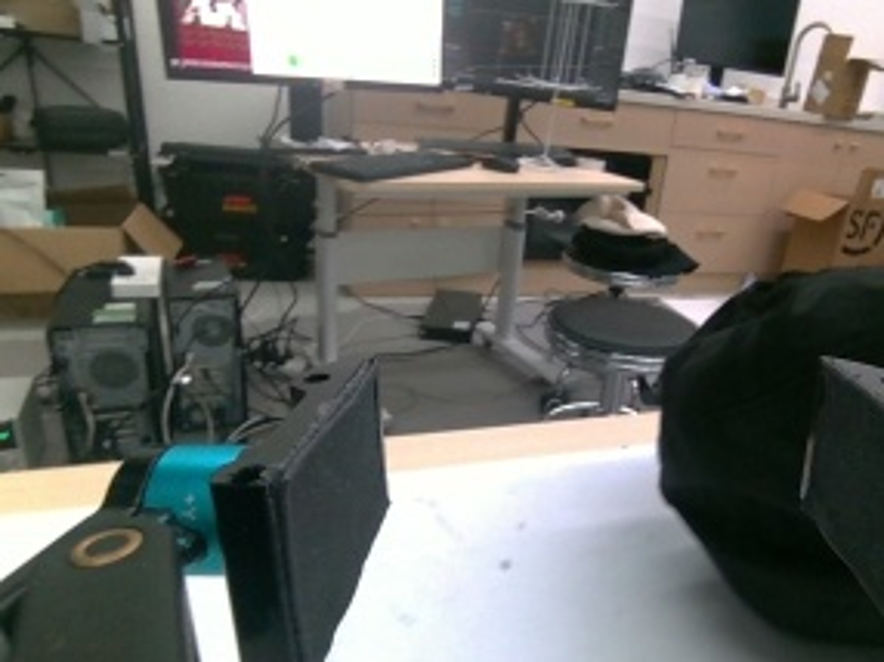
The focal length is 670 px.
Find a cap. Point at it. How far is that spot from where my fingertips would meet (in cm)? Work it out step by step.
Where the fingertips would meet: at (589, 414), depth ~ 11.4 cm
Cap: at (771, 450), depth ~ 23.1 cm
Ahead = object depth - fingertip depth = 23.1 - 11.4 = 11.7 cm
Right of the fingertips ~ 7.3 cm
Down from the fingertips ~ 2.0 cm
Straight-line distance = sqrt(ahead**2 + right**2 + down**2) = sqrt(11.7**2 + 7.3**2 + 2.0**2) = 13.9 cm
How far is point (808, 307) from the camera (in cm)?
22.7
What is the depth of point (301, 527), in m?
0.07
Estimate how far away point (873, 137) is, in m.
3.12
